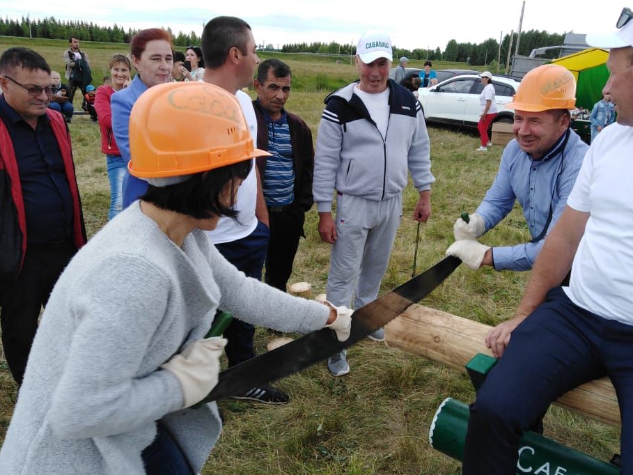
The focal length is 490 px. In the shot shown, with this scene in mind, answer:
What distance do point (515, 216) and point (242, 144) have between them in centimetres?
672

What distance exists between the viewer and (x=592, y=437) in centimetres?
309

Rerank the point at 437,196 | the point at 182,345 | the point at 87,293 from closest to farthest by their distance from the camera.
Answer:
the point at 87,293 → the point at 182,345 → the point at 437,196

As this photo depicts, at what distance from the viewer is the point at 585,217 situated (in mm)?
2257

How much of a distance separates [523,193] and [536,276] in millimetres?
725

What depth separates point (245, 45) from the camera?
286 centimetres

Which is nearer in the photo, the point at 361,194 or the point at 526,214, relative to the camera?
the point at 526,214

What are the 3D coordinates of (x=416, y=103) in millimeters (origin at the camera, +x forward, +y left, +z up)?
(3633, -731, 982)

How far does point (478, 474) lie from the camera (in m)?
1.81

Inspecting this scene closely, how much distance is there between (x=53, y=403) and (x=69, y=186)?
2172 millimetres

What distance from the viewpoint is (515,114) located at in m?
2.84

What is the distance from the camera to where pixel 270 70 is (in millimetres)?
3623

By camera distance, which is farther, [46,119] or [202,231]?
[46,119]

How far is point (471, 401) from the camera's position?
3391 mm

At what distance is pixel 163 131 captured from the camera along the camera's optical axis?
1.36 m

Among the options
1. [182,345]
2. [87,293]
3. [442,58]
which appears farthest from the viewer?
[442,58]

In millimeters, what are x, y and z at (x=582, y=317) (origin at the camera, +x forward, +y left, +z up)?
(2045, -1112, -336)

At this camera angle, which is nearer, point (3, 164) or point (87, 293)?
point (87, 293)

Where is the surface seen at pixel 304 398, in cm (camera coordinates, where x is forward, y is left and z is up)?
(339, 8, -111)

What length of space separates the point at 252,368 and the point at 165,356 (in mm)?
713

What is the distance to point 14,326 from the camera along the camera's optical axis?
296cm

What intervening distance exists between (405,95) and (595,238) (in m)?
1.90

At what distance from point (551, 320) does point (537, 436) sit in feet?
1.61
